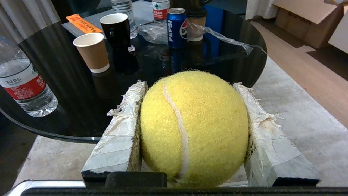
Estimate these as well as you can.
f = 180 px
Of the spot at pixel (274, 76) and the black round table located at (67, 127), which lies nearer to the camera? Between the spot at pixel (274, 76) and the black round table located at (67, 127), the lens is nearest to the black round table located at (67, 127).
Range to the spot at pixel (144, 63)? Seen from the camera, the spot at pixel (144, 63) lies at a depth of 55.0 cm.
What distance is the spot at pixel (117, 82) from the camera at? The depth of the spot at pixel (117, 82) is 48.8 cm.
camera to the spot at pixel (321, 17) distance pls The camera is separated from the spot at pixel (321, 17) by 121.5 cm.
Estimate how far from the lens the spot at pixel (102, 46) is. The spot at pixel (102, 46) lies at roughly 48.6 cm from the camera.
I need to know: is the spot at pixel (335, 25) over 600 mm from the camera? yes
